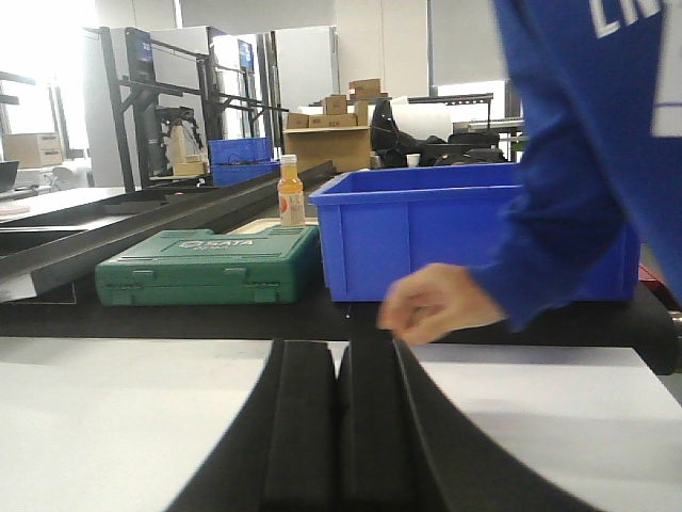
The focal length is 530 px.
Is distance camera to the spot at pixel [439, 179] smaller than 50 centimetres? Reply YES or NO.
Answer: NO
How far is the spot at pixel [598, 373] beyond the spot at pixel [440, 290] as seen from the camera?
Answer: That's about 10.3 centimetres.
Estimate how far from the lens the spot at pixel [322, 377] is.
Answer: Somewhere near 10.2 centimetres.
